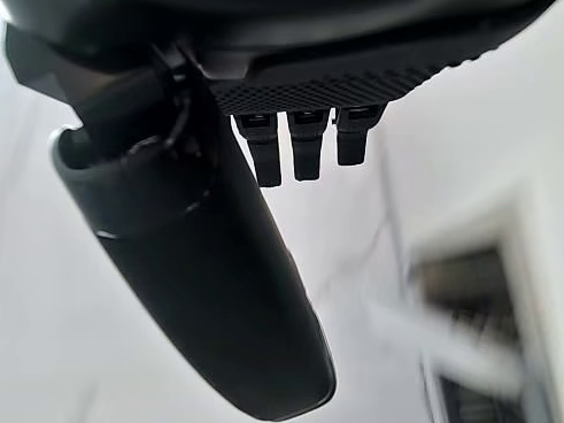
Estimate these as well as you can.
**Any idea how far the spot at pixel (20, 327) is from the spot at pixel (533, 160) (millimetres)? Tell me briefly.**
My estimate is 778 mm.

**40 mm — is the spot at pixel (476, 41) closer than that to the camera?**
No.

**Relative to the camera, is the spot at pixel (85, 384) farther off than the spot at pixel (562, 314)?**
Yes.

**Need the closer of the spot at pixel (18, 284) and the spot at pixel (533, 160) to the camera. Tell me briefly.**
The spot at pixel (533, 160), by the look of it.

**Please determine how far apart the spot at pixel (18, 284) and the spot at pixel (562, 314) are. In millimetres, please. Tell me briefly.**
Somewhere around 775 mm.

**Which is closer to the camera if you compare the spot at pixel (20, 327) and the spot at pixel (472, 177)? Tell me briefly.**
That would be the spot at pixel (472, 177).

